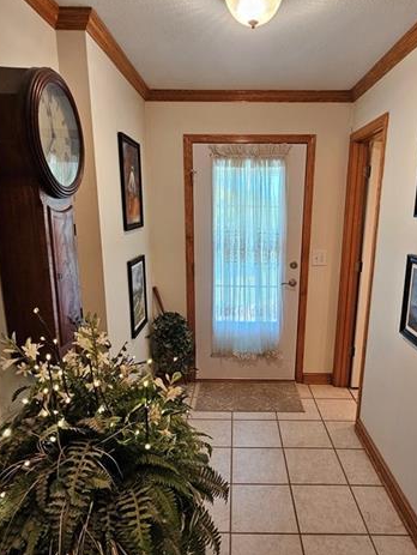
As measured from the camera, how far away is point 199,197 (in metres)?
3.00

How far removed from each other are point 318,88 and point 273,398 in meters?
2.39

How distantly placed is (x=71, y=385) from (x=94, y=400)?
0.08 m

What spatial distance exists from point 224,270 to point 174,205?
658 mm

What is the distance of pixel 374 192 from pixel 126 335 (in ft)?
6.79

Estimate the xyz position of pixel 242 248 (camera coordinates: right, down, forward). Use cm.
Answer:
(29, -22, 304)

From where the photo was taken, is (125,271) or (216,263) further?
(216,263)

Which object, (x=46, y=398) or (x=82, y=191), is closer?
(x=46, y=398)

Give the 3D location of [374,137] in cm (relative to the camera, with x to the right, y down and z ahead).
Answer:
(119, -99, 266)

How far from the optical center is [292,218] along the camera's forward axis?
2976 mm

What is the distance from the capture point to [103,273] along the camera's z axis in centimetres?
196

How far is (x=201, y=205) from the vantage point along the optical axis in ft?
9.87

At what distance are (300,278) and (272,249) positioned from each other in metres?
0.34

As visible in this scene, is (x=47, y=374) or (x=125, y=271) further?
(x=125, y=271)

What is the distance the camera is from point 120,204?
230cm

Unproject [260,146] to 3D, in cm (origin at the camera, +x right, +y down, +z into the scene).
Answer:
(41, -99, 291)

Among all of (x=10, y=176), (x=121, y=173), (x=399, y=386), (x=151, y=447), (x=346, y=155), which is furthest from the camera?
(x=346, y=155)

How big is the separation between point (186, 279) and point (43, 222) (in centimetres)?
194

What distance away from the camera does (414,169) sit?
6.02ft

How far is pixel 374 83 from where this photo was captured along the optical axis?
2.39 meters

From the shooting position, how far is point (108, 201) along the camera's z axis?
2073 mm

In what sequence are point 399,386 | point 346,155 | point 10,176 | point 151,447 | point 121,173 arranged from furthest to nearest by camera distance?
point 346,155 → point 121,173 → point 399,386 → point 10,176 → point 151,447

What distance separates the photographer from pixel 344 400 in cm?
292
